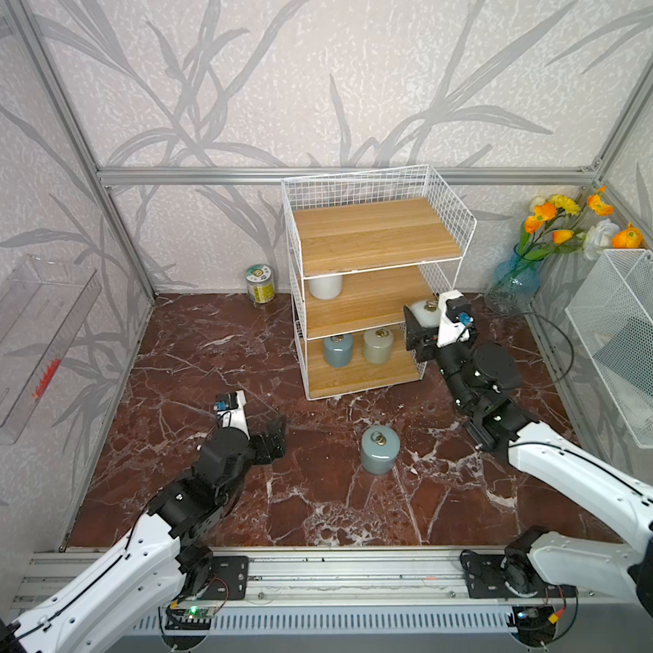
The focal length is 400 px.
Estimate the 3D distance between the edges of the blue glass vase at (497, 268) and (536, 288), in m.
0.116
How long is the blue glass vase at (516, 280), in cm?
21.7
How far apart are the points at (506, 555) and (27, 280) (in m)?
1.013
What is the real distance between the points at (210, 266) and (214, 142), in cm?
38.6
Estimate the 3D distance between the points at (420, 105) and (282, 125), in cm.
30.5
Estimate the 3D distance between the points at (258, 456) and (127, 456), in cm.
38.2
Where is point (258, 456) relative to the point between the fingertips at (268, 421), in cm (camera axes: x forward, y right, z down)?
-9.3, -0.4, 4.1
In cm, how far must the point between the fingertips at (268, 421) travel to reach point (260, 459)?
10.3
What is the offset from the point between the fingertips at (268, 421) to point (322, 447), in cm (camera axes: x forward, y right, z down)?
10.8, 11.1, 8.5
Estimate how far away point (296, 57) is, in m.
0.795
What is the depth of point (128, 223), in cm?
107.1
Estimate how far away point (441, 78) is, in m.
0.825
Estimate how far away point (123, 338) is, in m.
1.136
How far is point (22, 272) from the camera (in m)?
0.753
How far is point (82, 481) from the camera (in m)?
0.925
